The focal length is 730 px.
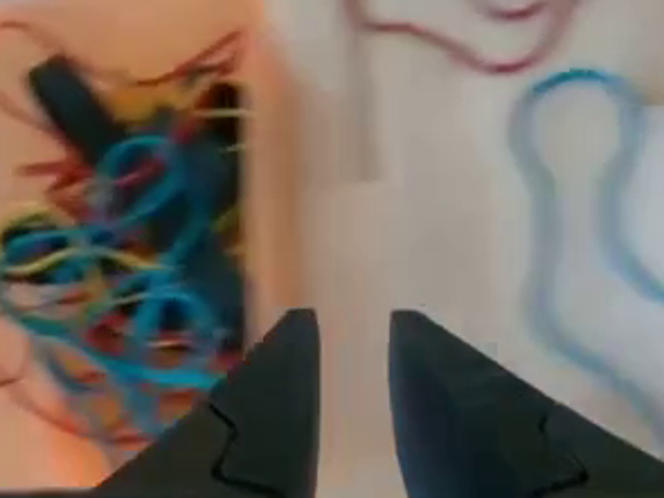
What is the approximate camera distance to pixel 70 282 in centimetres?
25.6

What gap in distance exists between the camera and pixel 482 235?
25.8 centimetres

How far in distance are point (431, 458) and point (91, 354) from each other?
196 millimetres

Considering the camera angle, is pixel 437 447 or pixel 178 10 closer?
pixel 437 447

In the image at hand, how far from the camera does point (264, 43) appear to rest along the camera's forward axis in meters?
0.247

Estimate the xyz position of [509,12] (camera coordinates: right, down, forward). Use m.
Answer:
(0.065, -0.088, 0.270)

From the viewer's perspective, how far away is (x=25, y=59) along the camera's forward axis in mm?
271

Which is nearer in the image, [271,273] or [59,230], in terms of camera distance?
[271,273]

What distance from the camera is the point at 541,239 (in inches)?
9.97

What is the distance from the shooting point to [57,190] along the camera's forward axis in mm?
274

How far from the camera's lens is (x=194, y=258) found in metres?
0.250

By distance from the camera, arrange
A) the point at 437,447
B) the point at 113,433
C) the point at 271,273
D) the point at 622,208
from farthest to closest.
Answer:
1. the point at 113,433
2. the point at 622,208
3. the point at 271,273
4. the point at 437,447

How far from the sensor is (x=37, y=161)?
0.290 m

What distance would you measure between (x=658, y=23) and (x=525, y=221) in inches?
3.30

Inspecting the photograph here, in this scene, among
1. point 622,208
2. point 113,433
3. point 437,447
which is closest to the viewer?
point 437,447

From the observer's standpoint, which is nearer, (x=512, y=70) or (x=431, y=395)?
(x=431, y=395)

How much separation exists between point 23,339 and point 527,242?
18.6 cm

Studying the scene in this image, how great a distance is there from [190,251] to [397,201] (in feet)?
0.252

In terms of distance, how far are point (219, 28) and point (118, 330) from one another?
0.378ft

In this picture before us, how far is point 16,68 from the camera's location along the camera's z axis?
0.273m

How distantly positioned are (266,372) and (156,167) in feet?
0.616

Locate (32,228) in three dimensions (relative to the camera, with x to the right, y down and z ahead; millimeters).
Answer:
(-110, -7, 261)

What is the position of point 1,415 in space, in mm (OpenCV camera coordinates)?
(-124, 62, 267)
